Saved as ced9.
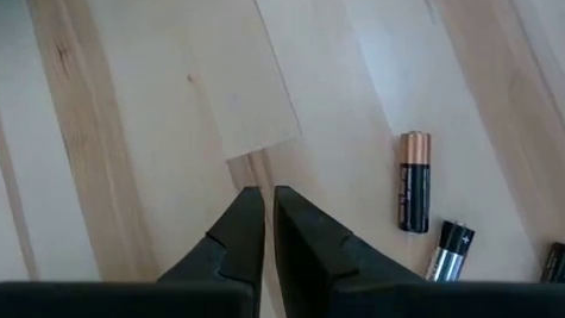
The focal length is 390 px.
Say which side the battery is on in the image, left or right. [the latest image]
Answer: right
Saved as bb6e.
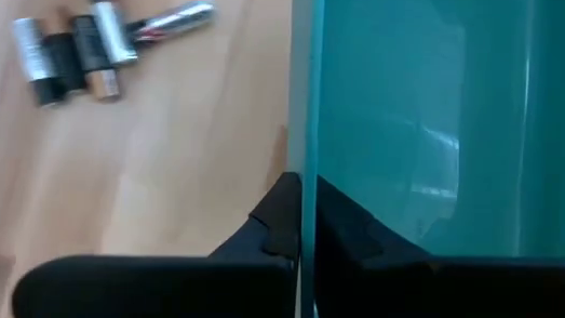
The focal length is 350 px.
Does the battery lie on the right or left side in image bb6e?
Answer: left
